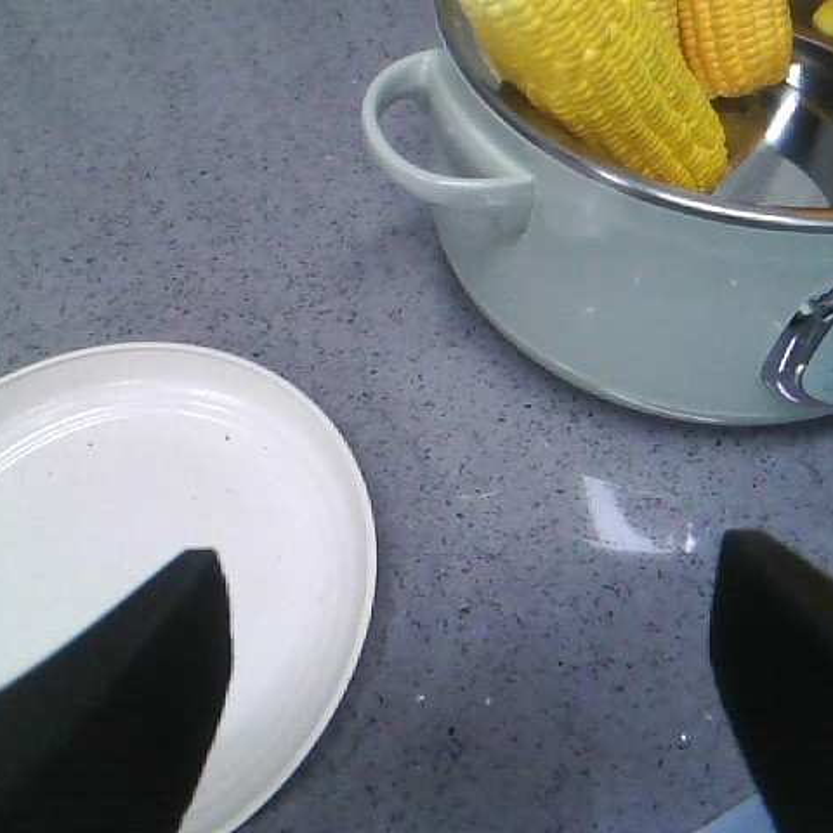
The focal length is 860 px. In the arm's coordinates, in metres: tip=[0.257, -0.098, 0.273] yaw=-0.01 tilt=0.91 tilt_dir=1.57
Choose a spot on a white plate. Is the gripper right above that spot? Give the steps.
White plate: at (101, 460)
Going straight down, the gripper lands at: (461, 774)
Offset right in the image: about -0.142 m
Offset up in the image: about 0.111 m
Image right, in the arm's axes = (cos(yaw), sin(yaw)) = (cos(-0.01), sin(-0.01)) = (1.000, -0.010)
Image up, in the arm's axes = (-sin(yaw), cos(yaw)) = (0.010, 1.000)
Move = offset right * image right + offset up * image up = -0.142 * (1.000, -0.010) + 0.111 * (0.010, 1.000) = (-0.141, 0.112) m
Goal = tip + move = (0.257, -0.098) + (-0.141, 0.112) = (0.116, 0.014) m
Distance to move = sqrt((-0.141)^2 + 0.112^2) = 0.180 m
Lined up (within 0.02 m)? 0.180 >= 0.02, so no
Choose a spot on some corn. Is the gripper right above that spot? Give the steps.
Corn: at (599, 65)
Going straight down, the gripper lands at: (461, 774)
Offset right in the image: about 0.038 m
Offset up in the image: about 0.176 m
Image right, in the arm's axes = (cos(yaw), sin(yaw)) = (cos(-0.01), sin(-0.01)) = (1.000, -0.010)
Image up, in the arm's axes = (-sin(yaw), cos(yaw)) = (0.010, 1.000)
Move = offset right * image right + offset up * image up = 0.038 * (1.000, -0.010) + 0.176 * (0.010, 1.000) = (0.040, 0.176) m
Goal = tip + move = (0.257, -0.098) + (0.040, 0.176) = (0.297, 0.078) m
Distance to move = sqrt(0.040^2 + 0.176^2) = 0.180 m
Lined up (within 0.02 m)? 0.180 >= 0.02, so no
